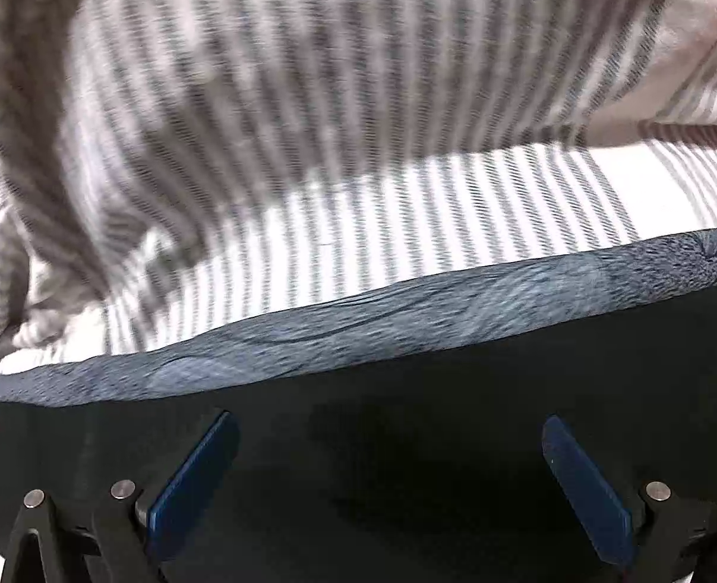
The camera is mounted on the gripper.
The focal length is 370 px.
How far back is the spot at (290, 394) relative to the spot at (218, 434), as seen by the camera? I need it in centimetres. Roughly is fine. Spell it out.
Four centimetres
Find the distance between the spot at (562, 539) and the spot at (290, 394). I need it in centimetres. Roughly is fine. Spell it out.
Twelve centimetres
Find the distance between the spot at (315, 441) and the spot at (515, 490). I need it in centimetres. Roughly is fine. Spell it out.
Eight centimetres
